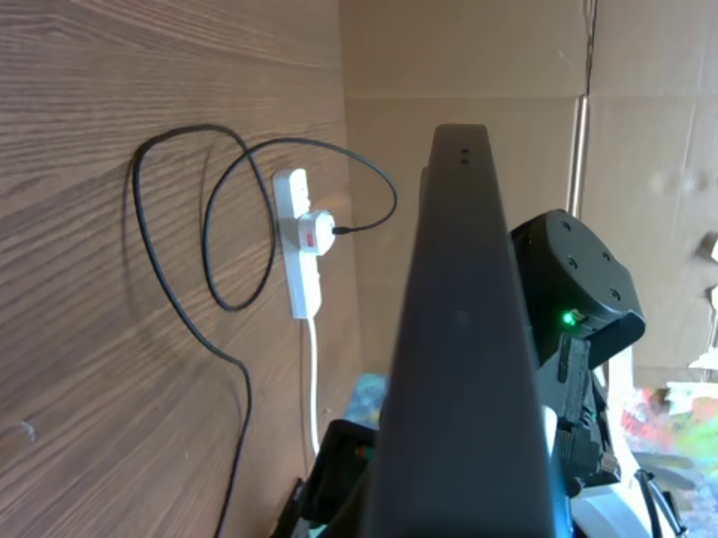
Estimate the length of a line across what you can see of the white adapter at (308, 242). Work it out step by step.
Physical size ≈ 20.1 cm
Edge pixels: (299, 170), (317, 309)
Size in the image = √((317 - 299)² + (309 - 170)²) = 140 px
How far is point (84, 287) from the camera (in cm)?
31.8
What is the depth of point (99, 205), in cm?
32.8
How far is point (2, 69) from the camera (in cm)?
26.0
